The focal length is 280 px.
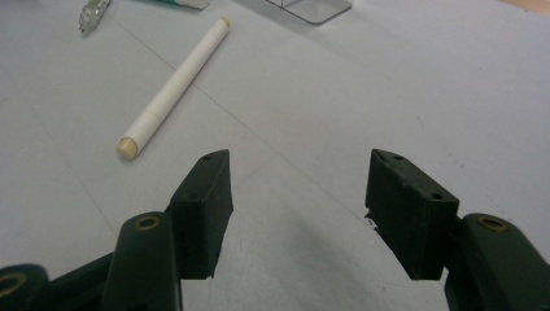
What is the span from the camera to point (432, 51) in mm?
233

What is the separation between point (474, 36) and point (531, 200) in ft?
0.54

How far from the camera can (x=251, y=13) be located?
0.26m

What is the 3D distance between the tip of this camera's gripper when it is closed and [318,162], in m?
0.06

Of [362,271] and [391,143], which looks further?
[391,143]

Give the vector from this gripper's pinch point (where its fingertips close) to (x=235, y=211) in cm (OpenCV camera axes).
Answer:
(-2.9, 2.3, 3.3)

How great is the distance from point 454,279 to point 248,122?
13.9 cm

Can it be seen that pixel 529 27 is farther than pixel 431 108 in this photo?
Yes

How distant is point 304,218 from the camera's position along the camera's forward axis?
0.14 m

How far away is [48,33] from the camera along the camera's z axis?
23.8 centimetres

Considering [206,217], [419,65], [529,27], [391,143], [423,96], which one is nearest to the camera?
[206,217]

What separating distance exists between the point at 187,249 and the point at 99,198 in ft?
0.34

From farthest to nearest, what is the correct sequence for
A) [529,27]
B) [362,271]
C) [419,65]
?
[529,27] → [419,65] → [362,271]

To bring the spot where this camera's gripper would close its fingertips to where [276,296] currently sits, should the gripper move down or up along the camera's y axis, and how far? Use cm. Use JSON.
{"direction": "down", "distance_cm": 5.5}

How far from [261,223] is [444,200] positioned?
91 mm

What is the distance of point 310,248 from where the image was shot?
0.14m

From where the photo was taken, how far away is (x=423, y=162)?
0.17 metres

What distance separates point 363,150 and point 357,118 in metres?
0.03

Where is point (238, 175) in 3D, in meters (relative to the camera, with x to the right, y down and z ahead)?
(-0.020, 0.012, 0.158)

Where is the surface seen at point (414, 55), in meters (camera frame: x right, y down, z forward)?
(0.114, -0.082, 0.229)

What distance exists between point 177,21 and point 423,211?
0.851 feet

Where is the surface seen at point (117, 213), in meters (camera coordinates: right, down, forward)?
(-0.080, 0.030, 0.144)

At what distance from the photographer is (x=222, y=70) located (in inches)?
8.36

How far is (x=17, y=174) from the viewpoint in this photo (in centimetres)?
15.6

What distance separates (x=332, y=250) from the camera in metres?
0.14

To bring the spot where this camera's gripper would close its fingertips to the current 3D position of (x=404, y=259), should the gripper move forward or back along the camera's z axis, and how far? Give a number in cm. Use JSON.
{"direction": "back", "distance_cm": 3.4}

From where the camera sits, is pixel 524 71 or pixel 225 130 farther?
pixel 524 71
